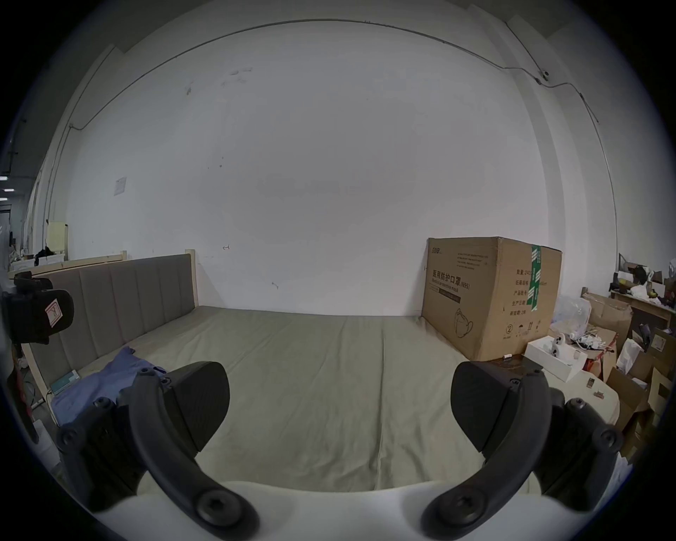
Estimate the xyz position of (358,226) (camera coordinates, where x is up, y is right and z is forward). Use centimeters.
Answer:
(25.7, 11.6, 113.0)

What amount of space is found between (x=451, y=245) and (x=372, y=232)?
0.45 metres

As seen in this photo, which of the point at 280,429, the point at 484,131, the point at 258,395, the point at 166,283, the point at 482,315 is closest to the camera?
the point at 280,429

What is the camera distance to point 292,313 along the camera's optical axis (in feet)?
3.81

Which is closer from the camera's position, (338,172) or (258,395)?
(258,395)

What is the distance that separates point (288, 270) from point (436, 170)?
1.12 m

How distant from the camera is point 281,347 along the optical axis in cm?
74.8

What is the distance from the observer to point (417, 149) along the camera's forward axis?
1.06m

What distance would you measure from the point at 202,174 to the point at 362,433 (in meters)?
1.57

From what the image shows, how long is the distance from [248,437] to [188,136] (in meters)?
1.79

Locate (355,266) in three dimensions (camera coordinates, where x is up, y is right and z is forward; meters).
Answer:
(0.024, 0.099, 1.161)

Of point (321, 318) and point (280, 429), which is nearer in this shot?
point (280, 429)

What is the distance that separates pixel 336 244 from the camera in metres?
1.14

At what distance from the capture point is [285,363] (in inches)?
25.05

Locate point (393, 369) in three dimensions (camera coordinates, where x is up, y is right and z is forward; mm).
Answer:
(-342, 193, 623)

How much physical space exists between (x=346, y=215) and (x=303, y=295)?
1.740 feet

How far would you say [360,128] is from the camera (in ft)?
3.41

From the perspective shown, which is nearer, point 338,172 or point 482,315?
point 482,315

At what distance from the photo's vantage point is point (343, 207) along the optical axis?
1.11 meters

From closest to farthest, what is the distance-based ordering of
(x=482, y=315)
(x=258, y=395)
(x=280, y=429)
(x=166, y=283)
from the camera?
(x=280, y=429)
(x=258, y=395)
(x=482, y=315)
(x=166, y=283)

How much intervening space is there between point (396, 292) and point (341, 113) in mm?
1198

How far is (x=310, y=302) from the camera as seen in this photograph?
3.868ft

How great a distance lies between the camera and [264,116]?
3.304 ft
